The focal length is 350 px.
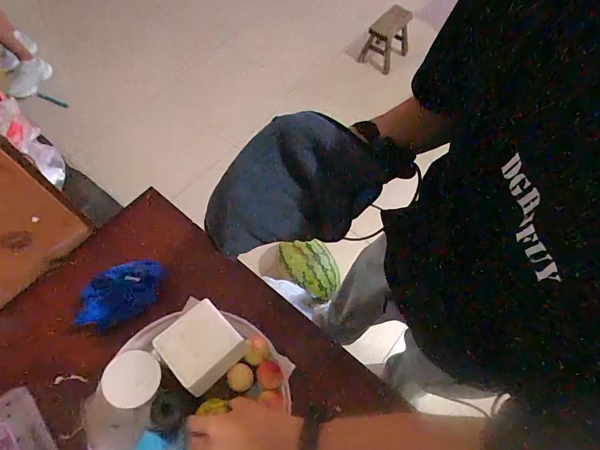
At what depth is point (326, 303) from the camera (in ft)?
4.456

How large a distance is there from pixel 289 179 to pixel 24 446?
0.608 m

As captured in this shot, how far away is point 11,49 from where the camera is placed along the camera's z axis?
172.3 cm

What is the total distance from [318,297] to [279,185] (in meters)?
0.992

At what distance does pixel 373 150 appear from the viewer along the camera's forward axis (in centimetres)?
44.2

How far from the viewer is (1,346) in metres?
0.707

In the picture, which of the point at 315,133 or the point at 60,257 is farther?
the point at 60,257

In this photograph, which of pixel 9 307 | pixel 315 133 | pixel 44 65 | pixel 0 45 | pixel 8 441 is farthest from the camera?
pixel 44 65

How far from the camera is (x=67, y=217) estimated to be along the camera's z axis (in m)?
0.709

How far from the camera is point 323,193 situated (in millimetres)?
445

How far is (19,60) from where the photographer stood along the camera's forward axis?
1773 mm

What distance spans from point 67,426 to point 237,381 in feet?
1.009

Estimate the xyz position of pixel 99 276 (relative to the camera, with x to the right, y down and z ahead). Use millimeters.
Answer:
(-374, 96, 654)

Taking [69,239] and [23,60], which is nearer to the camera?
[69,239]

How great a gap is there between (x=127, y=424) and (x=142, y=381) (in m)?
0.074

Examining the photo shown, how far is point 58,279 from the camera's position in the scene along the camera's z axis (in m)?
0.763

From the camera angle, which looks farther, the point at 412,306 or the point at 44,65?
the point at 44,65

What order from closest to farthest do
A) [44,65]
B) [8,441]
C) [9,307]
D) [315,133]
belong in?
[315,133], [8,441], [9,307], [44,65]

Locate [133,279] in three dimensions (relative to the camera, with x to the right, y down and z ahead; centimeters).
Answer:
(-32.1, 10.5, 67.7)

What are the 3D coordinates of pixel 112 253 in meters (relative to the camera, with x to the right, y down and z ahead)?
(-0.440, 0.066, 0.823)

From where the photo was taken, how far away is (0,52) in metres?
1.694

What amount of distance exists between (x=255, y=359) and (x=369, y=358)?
865mm
